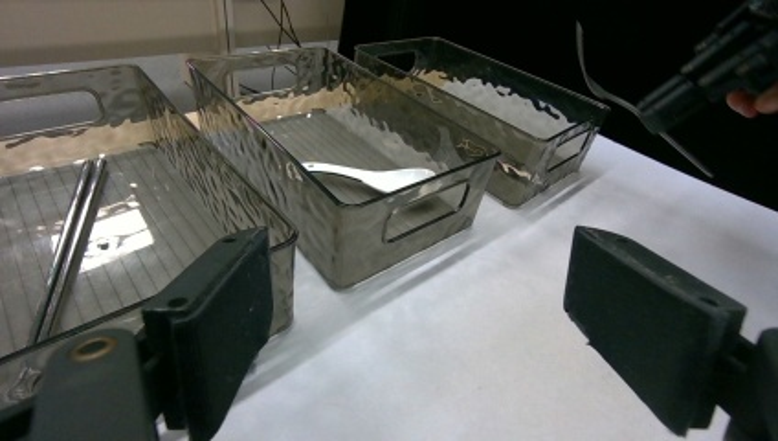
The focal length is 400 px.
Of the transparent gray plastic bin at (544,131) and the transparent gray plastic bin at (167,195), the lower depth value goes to the transparent gray plastic bin at (167,195).
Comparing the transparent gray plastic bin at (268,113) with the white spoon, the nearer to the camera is the white spoon.
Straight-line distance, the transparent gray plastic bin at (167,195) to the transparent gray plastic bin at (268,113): 167 mm.
